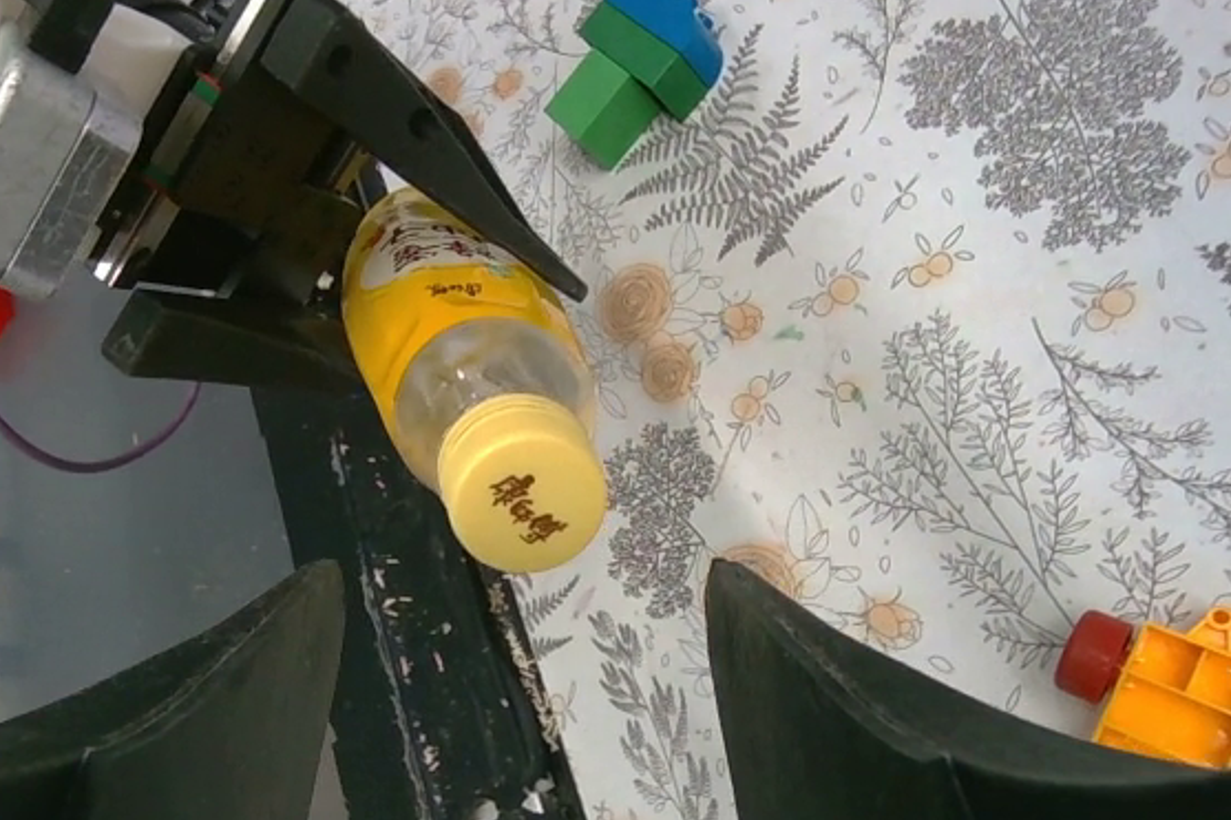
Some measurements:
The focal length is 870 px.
the yellow cap at 520,467_width (centimeters) = 2.8
closer to viewer the bottle at 467,348 vs the orange toy car at 1174,684 = bottle
viewer distance to the yellow cap at 520,467 (centimeters) = 15.5
